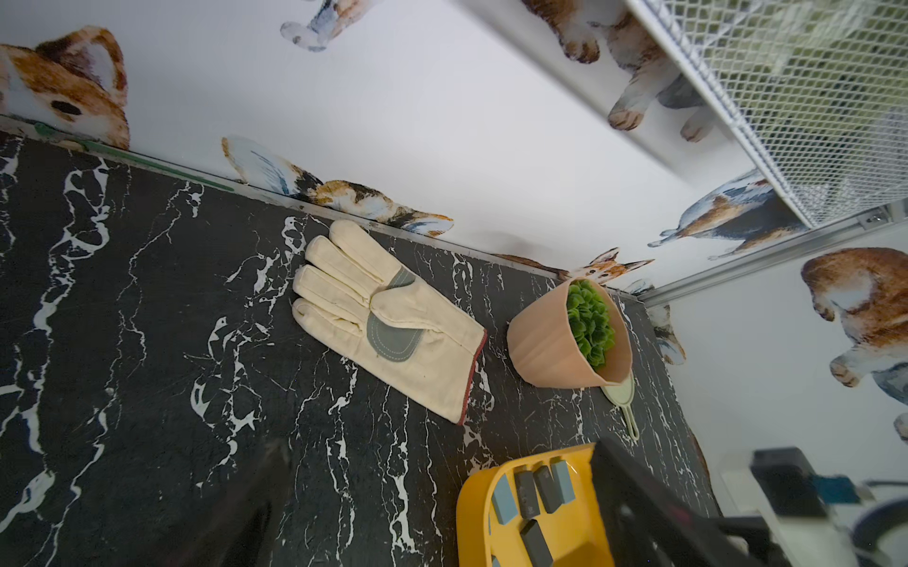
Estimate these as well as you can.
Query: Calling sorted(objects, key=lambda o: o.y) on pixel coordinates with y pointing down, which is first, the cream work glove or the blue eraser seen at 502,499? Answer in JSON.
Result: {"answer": "the cream work glove"}
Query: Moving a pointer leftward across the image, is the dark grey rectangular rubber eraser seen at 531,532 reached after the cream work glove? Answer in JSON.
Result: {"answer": "no"}
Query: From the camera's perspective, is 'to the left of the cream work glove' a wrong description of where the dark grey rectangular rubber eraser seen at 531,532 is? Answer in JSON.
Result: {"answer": "yes"}
